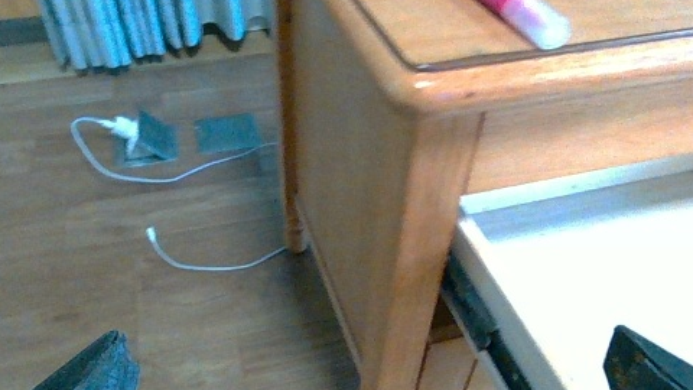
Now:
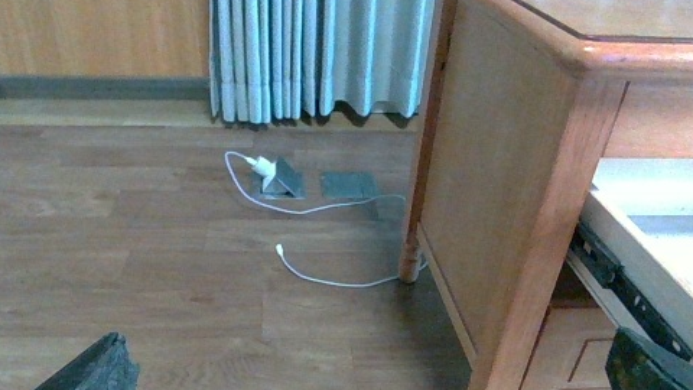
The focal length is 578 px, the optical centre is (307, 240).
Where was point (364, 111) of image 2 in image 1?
[236, 35]
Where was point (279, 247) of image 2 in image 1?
[151, 231]
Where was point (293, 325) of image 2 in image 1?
[173, 331]
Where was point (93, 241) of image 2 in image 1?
out of view
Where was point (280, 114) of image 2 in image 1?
[140, 51]
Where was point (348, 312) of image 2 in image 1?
[234, 302]
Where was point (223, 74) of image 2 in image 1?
[59, 15]
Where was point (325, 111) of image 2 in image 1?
[192, 41]
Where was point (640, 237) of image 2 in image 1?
[513, 298]
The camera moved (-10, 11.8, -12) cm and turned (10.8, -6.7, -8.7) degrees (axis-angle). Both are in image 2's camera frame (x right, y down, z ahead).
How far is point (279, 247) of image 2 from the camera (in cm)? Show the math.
In image 1: (151, 231)
Lens distortion: small
With the camera's turn undone = (151, 231) rotated by (-10.8, 6.7, 8.7) degrees = (215, 321)
Disparity in y = 321 - 247 = 74 px
Pixels from centre = 321 - 240 = 81 px
Depth = (focal length * move down - pixels from centre * move ahead) / disparity = (578 * 11.8 - 81 * (-12)) / 74 = (6820.4 - (-972)) / 74 = 7792.4 / 74 = 105.3 cm
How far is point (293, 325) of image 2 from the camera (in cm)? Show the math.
In image 1: (173, 331)
Lens distortion: small
With the camera's turn undone = (173, 331) rotated by (-10.8, 6.7, 8.7) degrees = (217, 427)
Disparity in y = 427 - 325 = 102 px
Pixels from centre = 427 - 240 = 187 px
Depth = (focal length * move down - pixels from centre * move ahead) / disparity = (578 * 11.8 - 187 * (-12)) / 102 = (6820.4 - (-2244)) / 102 = 9064.4 / 102 = 88.9 cm
